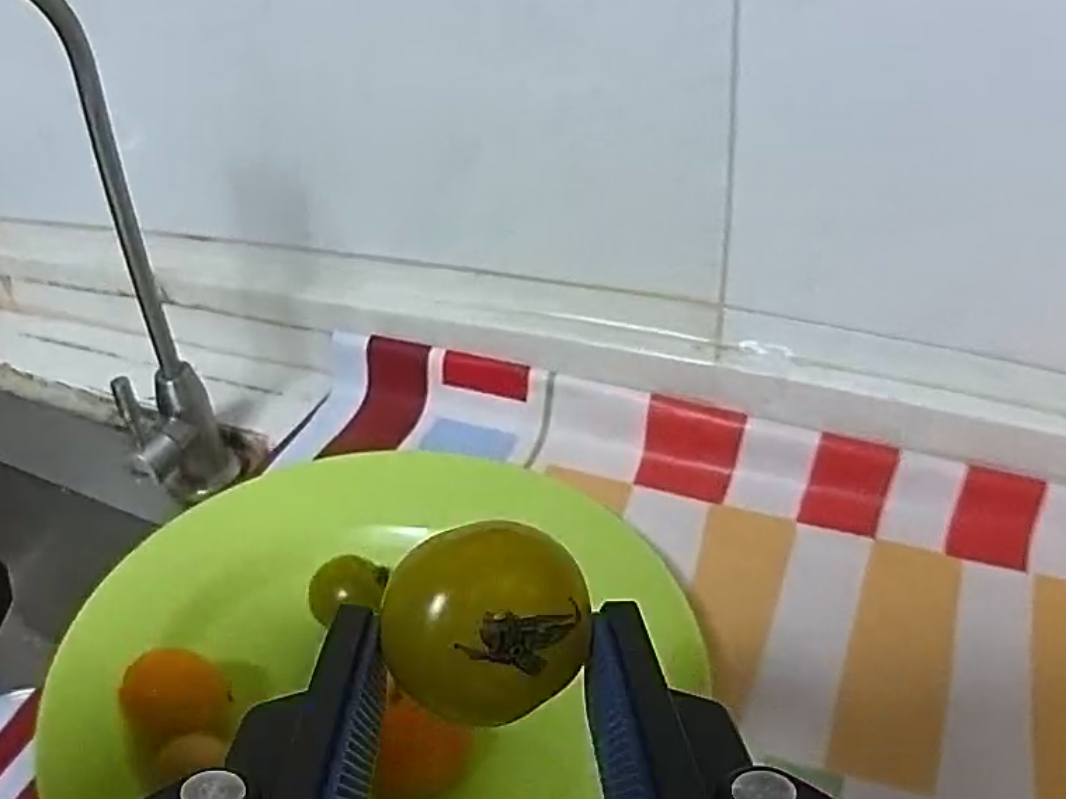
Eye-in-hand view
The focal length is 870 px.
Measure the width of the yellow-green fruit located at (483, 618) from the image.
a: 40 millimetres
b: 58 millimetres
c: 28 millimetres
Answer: c
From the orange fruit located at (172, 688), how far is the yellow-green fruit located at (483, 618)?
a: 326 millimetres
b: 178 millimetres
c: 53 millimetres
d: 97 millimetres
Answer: b
